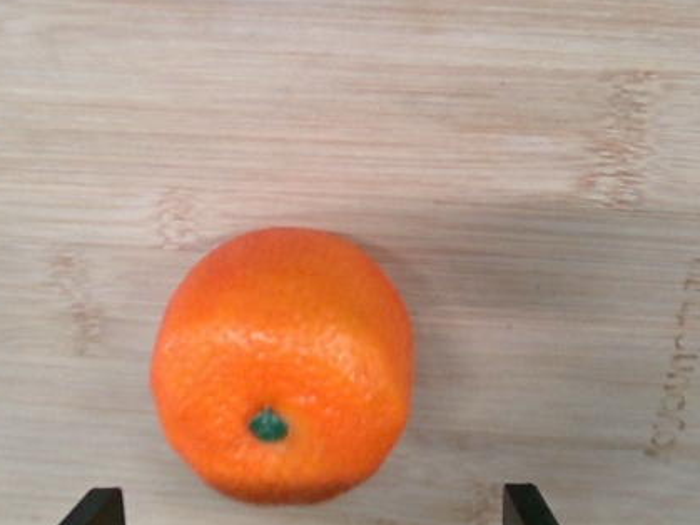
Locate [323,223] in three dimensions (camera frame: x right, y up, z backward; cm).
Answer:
(-0.8, 1.1, -18.8)

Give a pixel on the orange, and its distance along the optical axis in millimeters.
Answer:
(283, 363), 143 millimeters

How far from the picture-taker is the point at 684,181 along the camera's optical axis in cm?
17.7

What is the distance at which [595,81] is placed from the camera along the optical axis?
170 mm

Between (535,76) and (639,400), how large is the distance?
4.12 inches

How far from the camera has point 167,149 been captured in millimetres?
184

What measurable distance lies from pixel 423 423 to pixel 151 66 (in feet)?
0.439

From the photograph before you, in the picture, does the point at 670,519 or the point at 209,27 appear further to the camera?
the point at 670,519

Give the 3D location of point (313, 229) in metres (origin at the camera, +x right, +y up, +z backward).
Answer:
(-0.010, 0.009, -0.179)

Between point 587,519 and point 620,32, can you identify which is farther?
point 587,519

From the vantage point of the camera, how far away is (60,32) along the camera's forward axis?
17.6cm

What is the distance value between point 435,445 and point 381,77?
11.6 cm

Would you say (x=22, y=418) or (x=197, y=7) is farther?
(x=22, y=418)

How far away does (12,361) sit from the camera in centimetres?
21.1

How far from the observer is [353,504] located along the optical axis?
21.9 centimetres

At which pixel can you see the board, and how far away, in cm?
[488, 126], 17.6 cm

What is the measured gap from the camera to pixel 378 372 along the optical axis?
0.148 m

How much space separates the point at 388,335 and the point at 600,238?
7.2cm

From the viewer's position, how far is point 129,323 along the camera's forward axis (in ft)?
0.666
